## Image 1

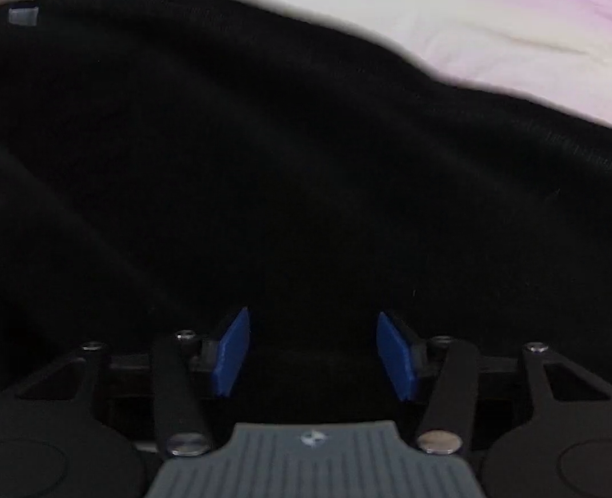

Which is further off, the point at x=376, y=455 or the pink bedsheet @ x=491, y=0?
The pink bedsheet @ x=491, y=0 is deeper.
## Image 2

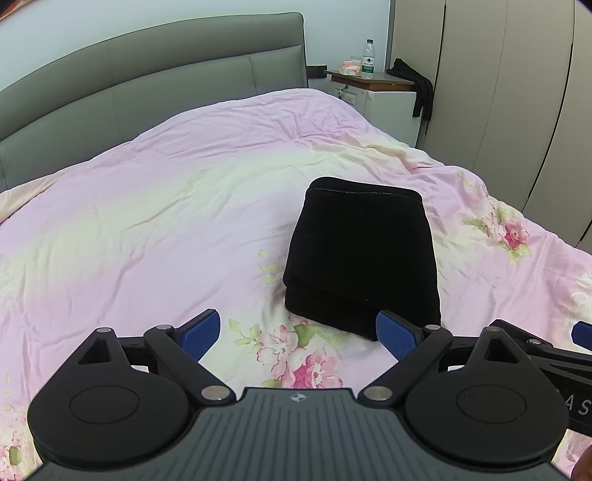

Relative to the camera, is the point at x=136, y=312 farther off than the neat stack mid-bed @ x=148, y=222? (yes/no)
no
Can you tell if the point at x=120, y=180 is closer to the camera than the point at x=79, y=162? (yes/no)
yes
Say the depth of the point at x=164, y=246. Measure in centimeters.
It's about 52.1 cm away.
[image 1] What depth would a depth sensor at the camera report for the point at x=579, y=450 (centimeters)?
Close to 5.2 cm.
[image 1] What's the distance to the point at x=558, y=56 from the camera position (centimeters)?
The depth is 34.5 cm.
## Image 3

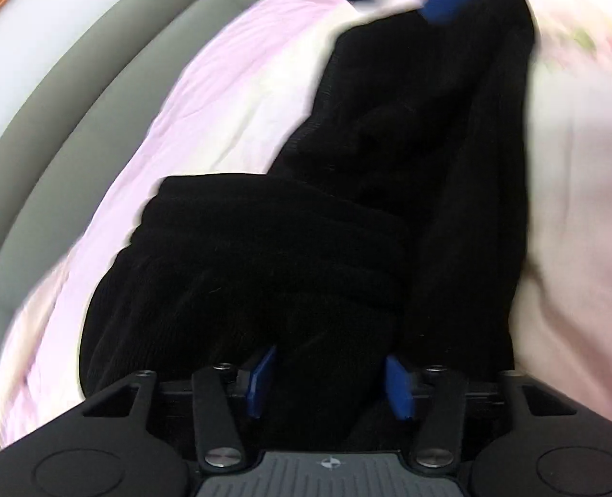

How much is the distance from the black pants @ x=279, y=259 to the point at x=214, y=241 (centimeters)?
Looks like 3.4 cm.
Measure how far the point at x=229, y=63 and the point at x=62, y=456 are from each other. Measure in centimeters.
That's roughly 86.8 cm.
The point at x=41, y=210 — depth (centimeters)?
Maybe 92.2 cm.
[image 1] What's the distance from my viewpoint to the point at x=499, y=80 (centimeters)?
Roughly 30.2 cm.
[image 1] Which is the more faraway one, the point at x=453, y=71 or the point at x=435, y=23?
It would be the point at x=435, y=23.
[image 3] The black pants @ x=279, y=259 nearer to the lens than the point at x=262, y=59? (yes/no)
yes
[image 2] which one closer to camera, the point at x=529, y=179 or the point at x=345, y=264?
The point at x=345, y=264.
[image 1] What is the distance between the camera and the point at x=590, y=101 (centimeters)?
The camera is 29.5 cm from the point at x=590, y=101.
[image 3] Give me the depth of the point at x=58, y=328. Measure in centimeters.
60.8 cm from the camera.
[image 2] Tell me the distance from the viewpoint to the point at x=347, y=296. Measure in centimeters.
38.1 cm or so.
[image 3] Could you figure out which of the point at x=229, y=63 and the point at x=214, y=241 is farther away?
The point at x=229, y=63 is the more distant one.
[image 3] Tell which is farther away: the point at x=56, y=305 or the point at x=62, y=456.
The point at x=56, y=305 is further away.
